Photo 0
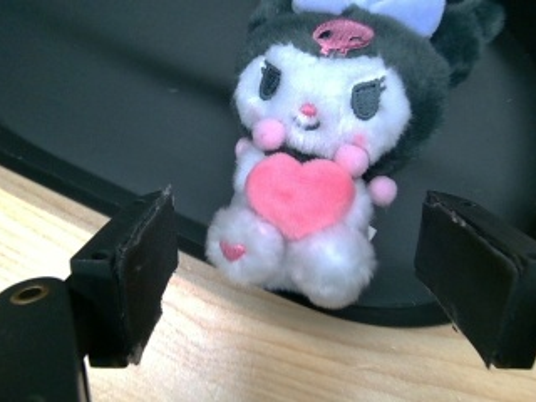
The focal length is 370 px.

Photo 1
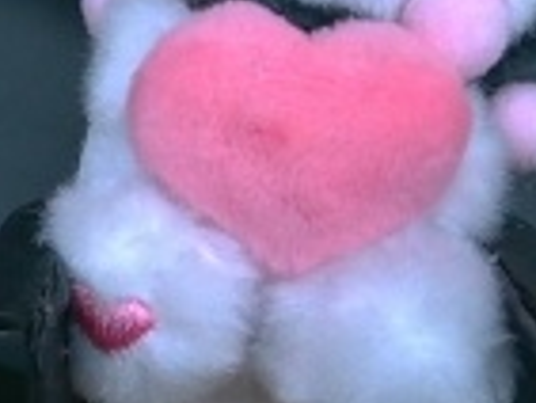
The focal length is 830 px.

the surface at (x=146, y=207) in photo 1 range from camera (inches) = 3.0
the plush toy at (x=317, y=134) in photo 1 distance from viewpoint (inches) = 2.8
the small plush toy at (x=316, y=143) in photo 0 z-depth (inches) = 4.3
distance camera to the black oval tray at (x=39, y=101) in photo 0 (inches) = 6.5
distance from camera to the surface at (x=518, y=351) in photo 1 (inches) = 3.2
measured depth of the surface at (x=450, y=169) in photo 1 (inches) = 3.0
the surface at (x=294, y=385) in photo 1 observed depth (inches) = 3.0
